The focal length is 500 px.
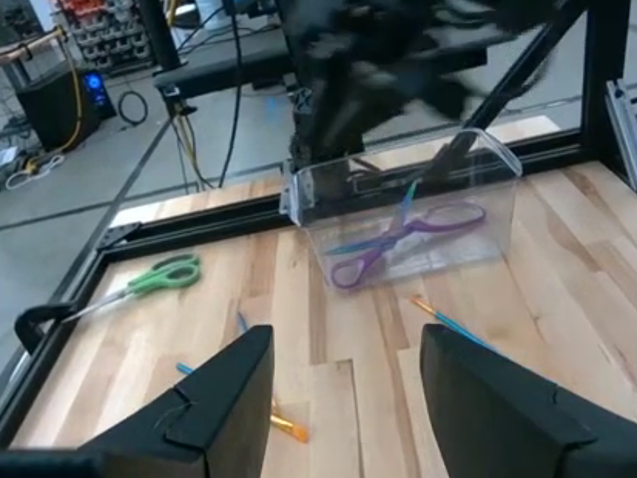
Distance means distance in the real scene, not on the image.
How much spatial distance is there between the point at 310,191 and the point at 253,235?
156mm

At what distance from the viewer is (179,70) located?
114.5cm

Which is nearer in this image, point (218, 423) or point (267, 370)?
point (218, 423)

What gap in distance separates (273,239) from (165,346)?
222 mm

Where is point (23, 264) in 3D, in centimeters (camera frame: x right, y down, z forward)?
(-170.7, 14.8, 282.0)

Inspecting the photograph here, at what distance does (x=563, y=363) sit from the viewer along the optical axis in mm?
432

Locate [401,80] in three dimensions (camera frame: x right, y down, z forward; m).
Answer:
(0.062, -0.118, 0.380)

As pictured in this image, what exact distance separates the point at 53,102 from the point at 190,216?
14.191ft

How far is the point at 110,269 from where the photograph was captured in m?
0.750

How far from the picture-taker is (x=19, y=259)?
9.429 ft

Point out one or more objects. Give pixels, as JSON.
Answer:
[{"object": "clear container", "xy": [404, 205]}]

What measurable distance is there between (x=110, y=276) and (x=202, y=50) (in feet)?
2.417

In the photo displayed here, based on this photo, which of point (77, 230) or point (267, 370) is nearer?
point (267, 370)

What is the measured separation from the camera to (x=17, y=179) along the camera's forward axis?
4094mm

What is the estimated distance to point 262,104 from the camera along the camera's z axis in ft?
13.576

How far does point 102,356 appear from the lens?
580mm

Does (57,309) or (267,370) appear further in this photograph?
(57,309)

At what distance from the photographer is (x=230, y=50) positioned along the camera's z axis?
1189 millimetres
